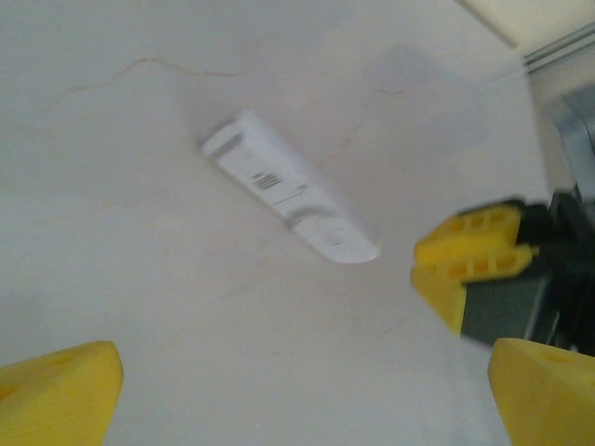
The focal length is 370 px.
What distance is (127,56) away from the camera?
0.770 ft

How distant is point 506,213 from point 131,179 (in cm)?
22.4

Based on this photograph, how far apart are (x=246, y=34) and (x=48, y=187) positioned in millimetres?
193

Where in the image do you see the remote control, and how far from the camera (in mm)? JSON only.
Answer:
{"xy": [288, 190], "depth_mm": 259}

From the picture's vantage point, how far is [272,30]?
31.7cm

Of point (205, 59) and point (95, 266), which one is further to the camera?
point (205, 59)

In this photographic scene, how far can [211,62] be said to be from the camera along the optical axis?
10.71 inches

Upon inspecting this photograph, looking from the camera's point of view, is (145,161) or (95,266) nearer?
(95,266)

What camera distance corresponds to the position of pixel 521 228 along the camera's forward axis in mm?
204

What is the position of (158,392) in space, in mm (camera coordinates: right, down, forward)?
(-80, 98, 208)

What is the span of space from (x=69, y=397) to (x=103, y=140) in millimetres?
178

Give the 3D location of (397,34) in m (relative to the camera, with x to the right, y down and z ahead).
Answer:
(0.121, -0.229, 0.442)

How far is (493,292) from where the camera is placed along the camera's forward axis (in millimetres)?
175

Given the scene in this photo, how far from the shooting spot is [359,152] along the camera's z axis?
1.165 feet

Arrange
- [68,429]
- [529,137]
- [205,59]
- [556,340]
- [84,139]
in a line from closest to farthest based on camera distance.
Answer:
1. [68,429]
2. [556,340]
3. [84,139]
4. [205,59]
5. [529,137]

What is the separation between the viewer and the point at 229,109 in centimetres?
27.4

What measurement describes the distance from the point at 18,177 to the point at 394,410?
32.4cm

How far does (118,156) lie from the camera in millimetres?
219
